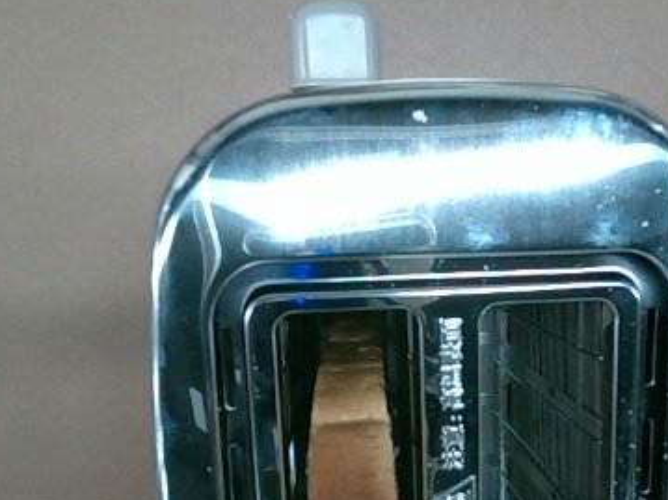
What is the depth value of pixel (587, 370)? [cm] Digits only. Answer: 19.8
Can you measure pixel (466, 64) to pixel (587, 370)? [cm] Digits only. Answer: 20.4
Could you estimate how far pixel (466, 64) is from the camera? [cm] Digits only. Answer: 36.0
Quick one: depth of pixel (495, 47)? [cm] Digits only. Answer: 35.9
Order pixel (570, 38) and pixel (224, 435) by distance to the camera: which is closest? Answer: pixel (224, 435)
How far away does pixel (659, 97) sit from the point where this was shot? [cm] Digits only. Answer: 36.3
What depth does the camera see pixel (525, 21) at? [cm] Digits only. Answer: 35.9
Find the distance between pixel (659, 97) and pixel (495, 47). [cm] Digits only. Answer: 8.9
